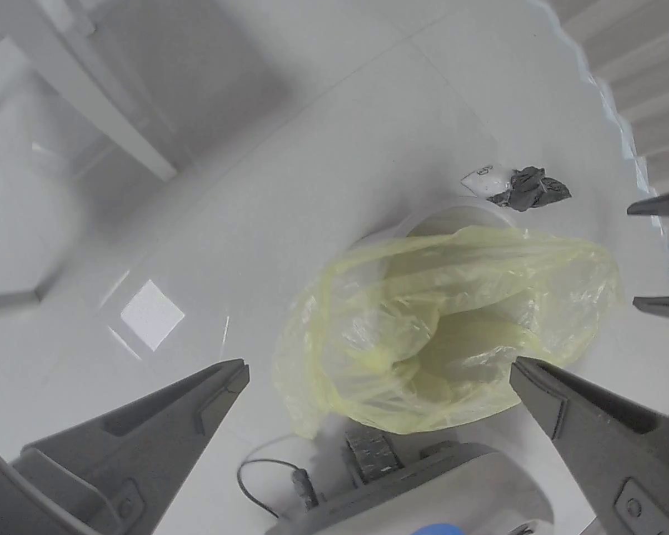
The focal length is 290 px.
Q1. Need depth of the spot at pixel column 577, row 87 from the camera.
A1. 643 mm

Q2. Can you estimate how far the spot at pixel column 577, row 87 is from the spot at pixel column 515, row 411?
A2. 1037 mm

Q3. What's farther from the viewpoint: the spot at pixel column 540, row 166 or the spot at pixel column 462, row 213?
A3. the spot at pixel column 540, row 166

